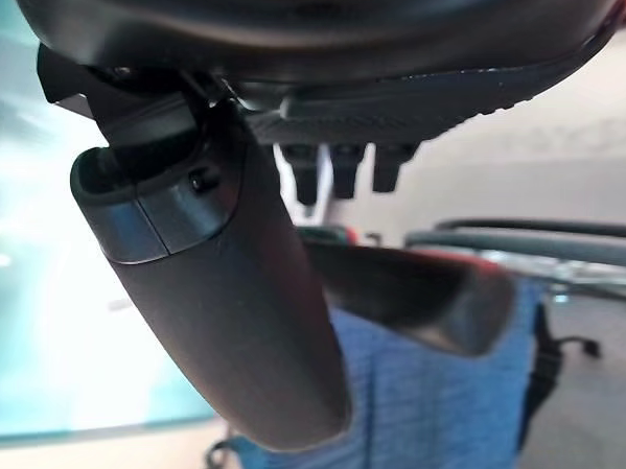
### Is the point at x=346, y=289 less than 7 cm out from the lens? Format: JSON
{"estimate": false}

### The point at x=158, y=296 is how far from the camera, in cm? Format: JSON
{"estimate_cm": 6.2}

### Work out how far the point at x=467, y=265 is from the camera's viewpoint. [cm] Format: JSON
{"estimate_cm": 9.5}

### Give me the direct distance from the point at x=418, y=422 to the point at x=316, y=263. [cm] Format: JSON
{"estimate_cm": 23.4}

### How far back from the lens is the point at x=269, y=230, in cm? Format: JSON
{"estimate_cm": 6.6}

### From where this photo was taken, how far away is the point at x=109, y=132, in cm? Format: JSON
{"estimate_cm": 5.3}

